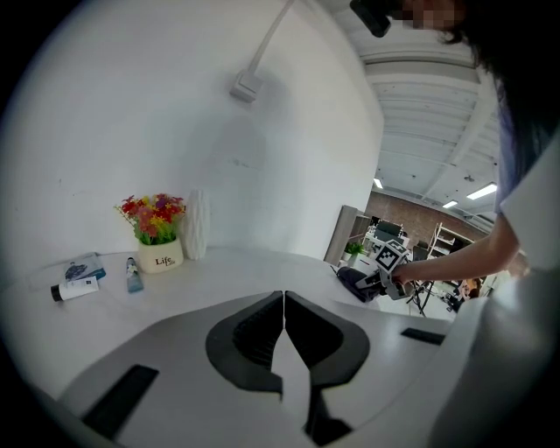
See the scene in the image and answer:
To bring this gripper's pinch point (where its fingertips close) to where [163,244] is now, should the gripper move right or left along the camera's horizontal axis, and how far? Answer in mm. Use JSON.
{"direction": "left", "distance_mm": 299}

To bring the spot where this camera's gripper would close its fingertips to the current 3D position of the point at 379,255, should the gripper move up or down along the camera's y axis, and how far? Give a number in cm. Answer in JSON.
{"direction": "down", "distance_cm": 3.3}

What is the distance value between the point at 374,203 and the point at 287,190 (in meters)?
6.092

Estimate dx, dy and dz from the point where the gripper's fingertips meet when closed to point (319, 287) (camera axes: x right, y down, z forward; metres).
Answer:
(0.115, 0.145, 0.288)

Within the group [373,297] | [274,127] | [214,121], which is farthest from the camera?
[274,127]

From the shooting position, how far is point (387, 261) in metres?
0.304

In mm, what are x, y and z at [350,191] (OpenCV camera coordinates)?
(642, -329, 1137)

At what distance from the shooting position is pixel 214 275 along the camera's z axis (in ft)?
1.082

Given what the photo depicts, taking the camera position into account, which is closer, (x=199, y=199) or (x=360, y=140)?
(x=199, y=199)

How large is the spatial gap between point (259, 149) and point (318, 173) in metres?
0.405

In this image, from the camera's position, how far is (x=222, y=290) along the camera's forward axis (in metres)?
0.292

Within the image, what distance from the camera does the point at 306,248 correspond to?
924 millimetres

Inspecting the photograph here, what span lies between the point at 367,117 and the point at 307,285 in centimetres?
162.2

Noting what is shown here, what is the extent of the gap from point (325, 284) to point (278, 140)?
1.896 feet

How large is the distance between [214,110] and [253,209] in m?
0.374

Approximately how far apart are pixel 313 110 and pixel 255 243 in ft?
2.388

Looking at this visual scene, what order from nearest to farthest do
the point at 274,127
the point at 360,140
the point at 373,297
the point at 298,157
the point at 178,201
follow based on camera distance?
the point at 178,201
the point at 373,297
the point at 274,127
the point at 298,157
the point at 360,140

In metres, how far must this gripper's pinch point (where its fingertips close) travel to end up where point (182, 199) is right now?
0.353

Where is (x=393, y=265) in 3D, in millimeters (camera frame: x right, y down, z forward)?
(301, 106, 287)

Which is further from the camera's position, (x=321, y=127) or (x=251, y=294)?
(x=321, y=127)

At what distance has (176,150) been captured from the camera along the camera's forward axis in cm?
28.1

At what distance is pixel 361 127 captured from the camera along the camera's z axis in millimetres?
932

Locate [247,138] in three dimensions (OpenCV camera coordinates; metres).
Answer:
(-0.120, -0.305, 0.404)

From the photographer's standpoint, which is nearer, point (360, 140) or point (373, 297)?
point (373, 297)

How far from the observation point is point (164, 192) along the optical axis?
0.300 m

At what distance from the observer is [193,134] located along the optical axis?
295mm

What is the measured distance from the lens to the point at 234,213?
477mm
